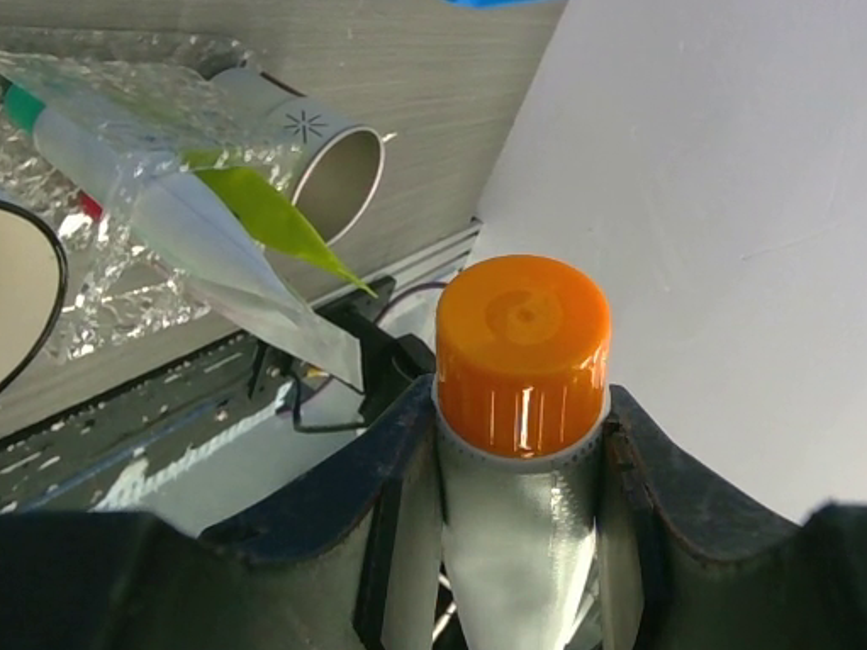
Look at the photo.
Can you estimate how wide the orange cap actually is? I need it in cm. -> Around 2.5 centimeters, I'd say.
